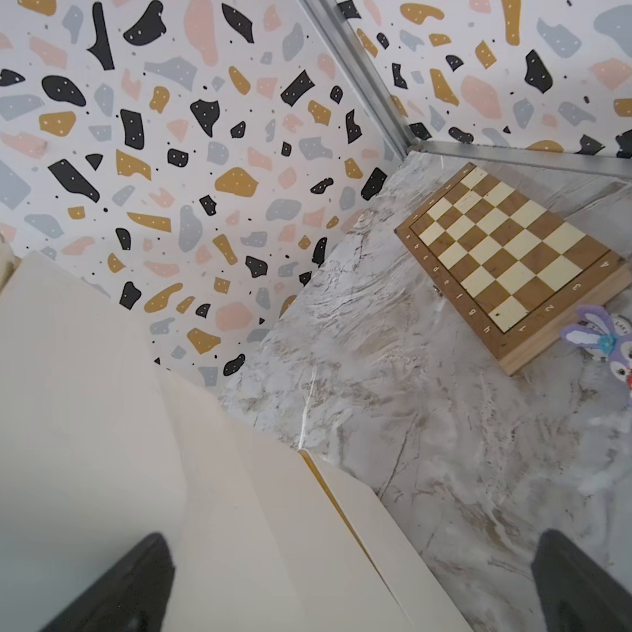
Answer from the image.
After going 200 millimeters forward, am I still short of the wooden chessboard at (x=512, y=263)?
Yes.
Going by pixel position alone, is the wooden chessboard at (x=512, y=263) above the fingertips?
Yes.
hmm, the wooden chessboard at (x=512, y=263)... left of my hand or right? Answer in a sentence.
To bring the tool in line with the wooden chessboard at (x=512, y=263), nudge it right.
